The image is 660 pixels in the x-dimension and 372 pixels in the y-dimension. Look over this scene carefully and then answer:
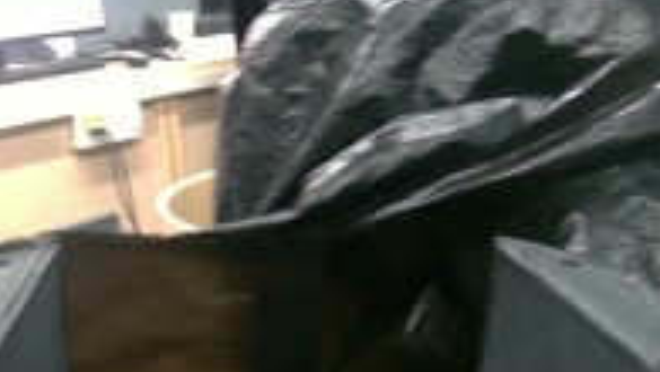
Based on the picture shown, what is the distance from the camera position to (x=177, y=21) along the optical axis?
92.91 inches

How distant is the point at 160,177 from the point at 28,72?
17.03 inches

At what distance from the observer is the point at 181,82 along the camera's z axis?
182.6 centimetres

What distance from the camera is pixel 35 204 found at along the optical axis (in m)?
1.607

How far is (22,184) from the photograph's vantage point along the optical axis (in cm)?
157.4

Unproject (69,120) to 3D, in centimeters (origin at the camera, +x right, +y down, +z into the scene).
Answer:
(-59.3, -15.3, 162.1)

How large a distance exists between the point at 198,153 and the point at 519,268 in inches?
72.27

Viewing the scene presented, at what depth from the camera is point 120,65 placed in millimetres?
1881

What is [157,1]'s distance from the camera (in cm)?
308.4

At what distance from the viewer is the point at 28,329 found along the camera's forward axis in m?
0.084

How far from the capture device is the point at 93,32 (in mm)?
2027

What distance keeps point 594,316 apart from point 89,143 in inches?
66.35

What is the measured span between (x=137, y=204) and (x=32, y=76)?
0.418m

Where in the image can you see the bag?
(570, 150)

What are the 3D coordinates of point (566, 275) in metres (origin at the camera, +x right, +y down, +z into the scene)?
(0.030, 0.012, 0.099)
